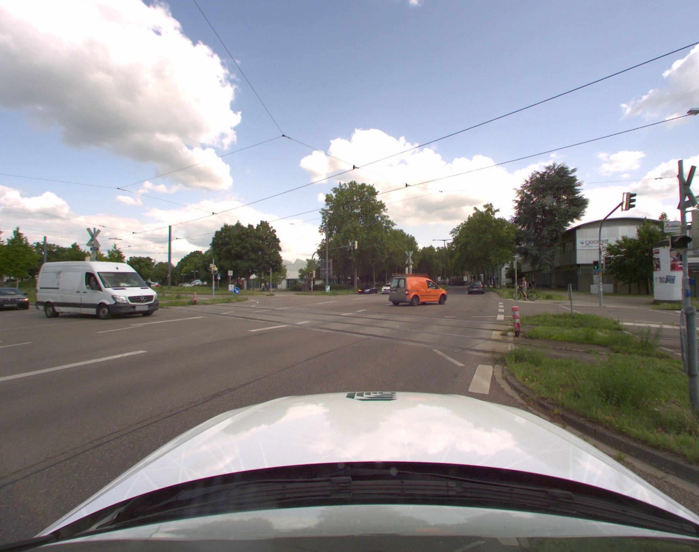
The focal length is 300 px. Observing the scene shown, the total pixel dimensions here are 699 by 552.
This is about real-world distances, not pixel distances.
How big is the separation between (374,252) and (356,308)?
32001 mm

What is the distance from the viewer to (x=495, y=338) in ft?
25.7

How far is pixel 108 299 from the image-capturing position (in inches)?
527

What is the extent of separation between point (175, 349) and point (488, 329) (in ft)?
28.4

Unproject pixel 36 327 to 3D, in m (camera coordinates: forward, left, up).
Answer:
(11.46, 10.97, -1.80)

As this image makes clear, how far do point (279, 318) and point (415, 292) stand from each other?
8556 mm

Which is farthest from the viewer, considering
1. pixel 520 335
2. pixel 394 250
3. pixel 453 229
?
pixel 453 229

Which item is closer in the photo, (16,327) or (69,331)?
(69,331)

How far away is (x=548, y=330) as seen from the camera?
867 centimetres

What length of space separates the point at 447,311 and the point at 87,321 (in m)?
15.4

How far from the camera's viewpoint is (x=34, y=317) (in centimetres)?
1553

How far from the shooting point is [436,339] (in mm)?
7884

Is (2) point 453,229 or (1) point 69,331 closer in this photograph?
(1) point 69,331

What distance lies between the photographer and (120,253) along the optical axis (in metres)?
42.2

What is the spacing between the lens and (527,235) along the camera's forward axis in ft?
137

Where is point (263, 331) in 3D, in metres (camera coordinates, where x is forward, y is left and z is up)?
(9.42, 2.57, -1.65)

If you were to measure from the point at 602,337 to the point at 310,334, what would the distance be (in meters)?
7.45

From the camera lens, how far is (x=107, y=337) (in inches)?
344

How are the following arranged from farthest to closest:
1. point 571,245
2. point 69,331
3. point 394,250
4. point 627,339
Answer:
point 394,250 → point 571,245 → point 69,331 → point 627,339

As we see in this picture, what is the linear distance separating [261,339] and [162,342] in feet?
7.84

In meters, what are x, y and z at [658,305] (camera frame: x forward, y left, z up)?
(16.16, -17.50, -1.66)

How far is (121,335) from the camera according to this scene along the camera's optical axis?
903 cm

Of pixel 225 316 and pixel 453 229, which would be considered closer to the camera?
pixel 225 316
